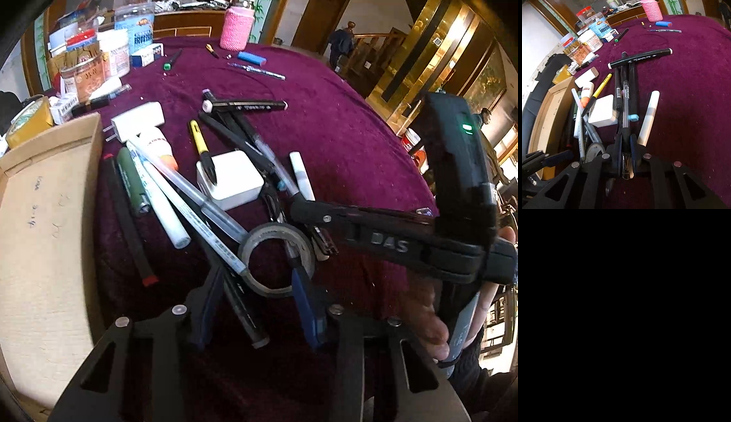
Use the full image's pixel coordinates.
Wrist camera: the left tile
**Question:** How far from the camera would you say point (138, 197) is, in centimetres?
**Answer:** The camera is 14.6 centimetres from point (138, 197).

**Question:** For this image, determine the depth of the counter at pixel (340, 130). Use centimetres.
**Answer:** It's 31.1 centimetres away.

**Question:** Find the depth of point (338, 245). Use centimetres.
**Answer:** Depth: 19.2 centimetres.

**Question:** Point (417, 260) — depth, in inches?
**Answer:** It's about 2.8 inches away.

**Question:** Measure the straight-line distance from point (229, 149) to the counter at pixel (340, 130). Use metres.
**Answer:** Roughly 0.219 metres.

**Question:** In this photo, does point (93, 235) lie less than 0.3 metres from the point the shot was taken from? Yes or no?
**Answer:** Yes.

